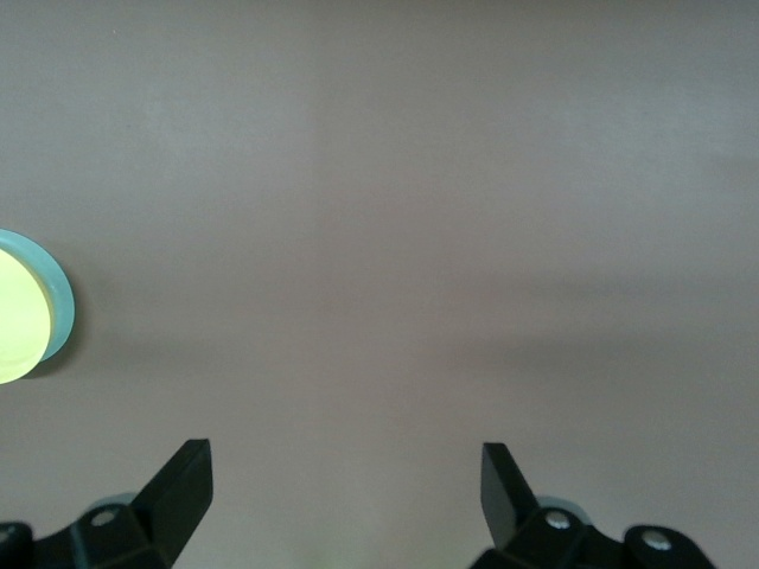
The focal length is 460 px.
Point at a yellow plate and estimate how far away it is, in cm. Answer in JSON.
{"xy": [25, 311], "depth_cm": 56.0}
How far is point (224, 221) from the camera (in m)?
0.56
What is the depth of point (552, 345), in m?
0.59
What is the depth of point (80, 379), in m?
0.61
